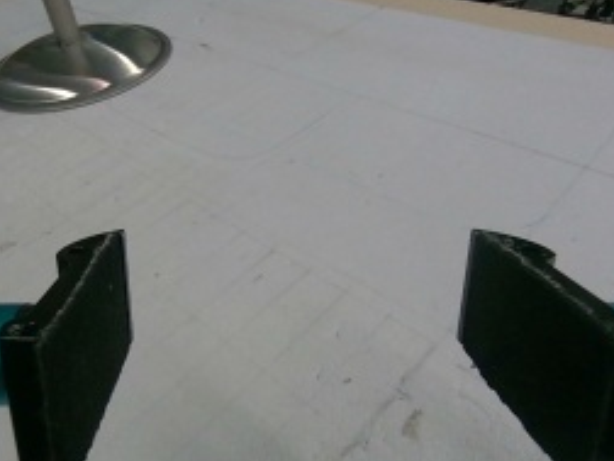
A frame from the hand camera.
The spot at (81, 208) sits 26.2 cm from the camera.
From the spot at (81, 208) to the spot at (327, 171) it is 12.8 cm.
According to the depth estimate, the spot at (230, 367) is 18.8 cm from the camera.
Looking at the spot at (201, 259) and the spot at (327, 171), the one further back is the spot at (327, 171).
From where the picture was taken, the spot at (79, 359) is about 7.4 cm away.
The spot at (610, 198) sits 24.9 cm from the camera.
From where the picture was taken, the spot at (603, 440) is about 7.5 cm away.
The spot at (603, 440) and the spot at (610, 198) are 20.2 cm apart.
